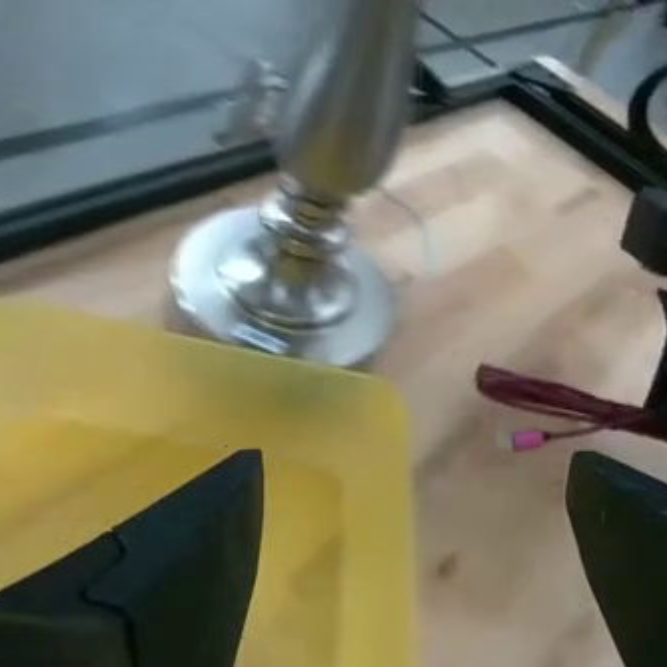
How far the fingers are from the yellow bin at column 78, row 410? 0.235m.
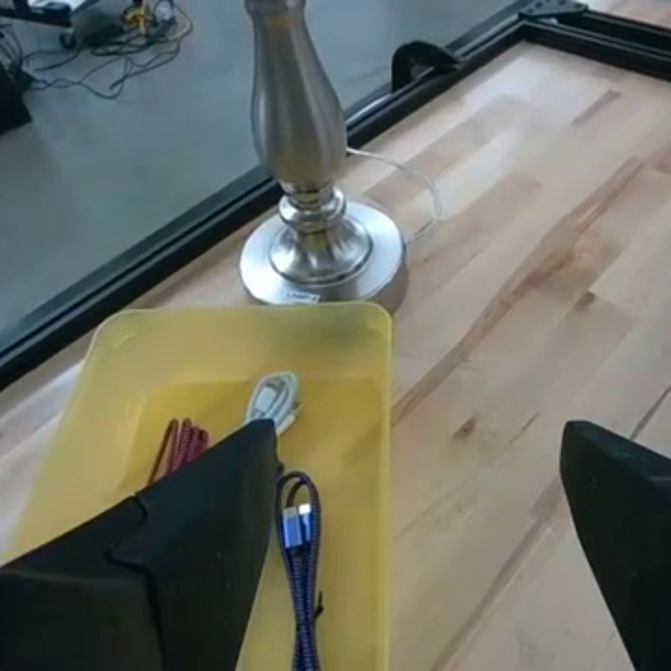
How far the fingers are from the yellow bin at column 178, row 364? 0.333m.
